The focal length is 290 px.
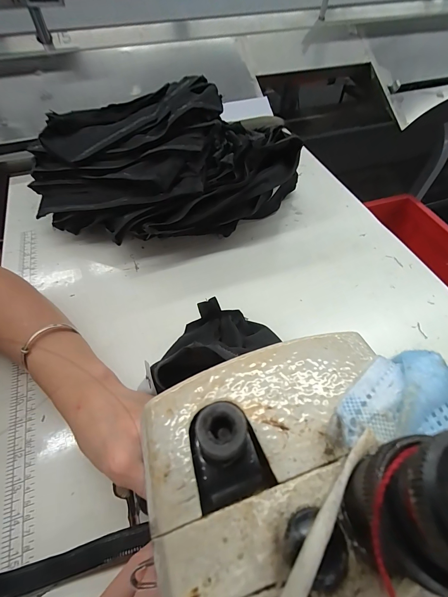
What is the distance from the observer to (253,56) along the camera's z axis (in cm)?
84.0

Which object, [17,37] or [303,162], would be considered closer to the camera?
[303,162]

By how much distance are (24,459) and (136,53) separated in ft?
3.272

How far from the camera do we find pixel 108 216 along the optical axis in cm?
36.8

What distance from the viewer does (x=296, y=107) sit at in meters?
2.029

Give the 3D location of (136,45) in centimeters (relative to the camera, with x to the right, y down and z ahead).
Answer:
(-23.5, -68.3, 77.9)

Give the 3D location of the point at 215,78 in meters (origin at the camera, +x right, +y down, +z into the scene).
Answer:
(-0.025, -0.679, 0.892)

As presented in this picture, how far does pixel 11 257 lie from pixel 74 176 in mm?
143

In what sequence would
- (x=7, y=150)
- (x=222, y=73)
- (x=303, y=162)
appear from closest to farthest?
(x=303, y=162)
(x=7, y=150)
(x=222, y=73)

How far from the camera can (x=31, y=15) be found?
2.390 feet

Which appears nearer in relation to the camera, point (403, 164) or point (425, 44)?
point (425, 44)

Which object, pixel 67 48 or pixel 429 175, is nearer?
pixel 67 48

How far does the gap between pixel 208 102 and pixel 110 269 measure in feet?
0.818

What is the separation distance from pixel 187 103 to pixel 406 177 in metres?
1.325

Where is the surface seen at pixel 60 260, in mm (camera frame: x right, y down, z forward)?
(-224, -52, 395)

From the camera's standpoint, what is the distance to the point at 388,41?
901 mm

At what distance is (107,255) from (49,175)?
13.4 centimetres

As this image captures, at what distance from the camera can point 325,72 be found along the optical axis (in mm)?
854

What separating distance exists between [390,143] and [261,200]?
1.284 meters

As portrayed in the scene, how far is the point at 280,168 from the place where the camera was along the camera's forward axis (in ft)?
1.241

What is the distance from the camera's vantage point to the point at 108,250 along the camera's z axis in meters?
0.405

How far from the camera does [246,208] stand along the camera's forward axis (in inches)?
14.70

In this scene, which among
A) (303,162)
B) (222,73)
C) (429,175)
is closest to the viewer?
(303,162)
